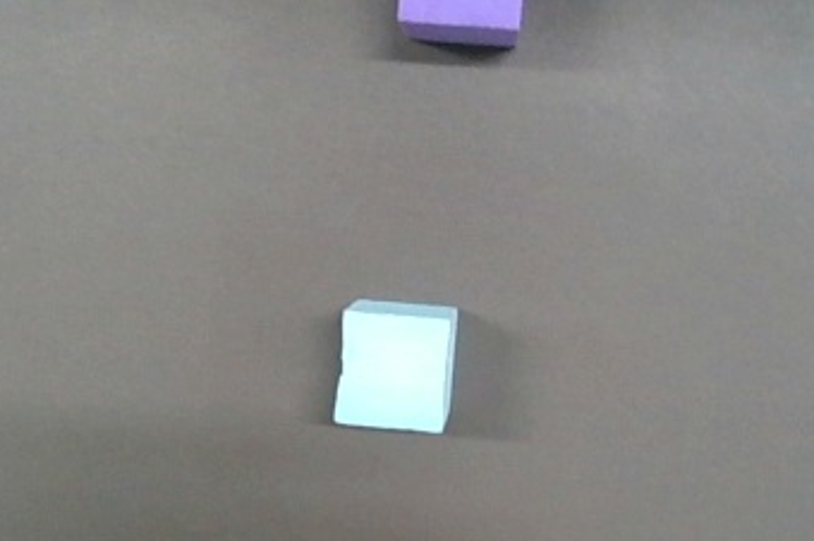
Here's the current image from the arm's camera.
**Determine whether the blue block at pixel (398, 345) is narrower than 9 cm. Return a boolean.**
True

